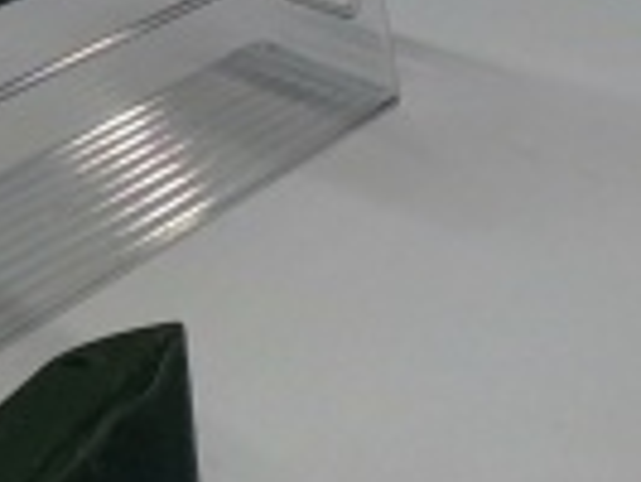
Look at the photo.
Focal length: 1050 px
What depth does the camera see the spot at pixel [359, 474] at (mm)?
264 mm, roughly.
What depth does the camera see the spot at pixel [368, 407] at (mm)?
283 mm, roughly.
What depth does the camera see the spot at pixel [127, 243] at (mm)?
367 mm, roughly.
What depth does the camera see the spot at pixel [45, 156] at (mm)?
426 mm, roughly.
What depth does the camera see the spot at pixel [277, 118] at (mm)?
418 mm, roughly.
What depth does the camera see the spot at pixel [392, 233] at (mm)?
345 mm, roughly.
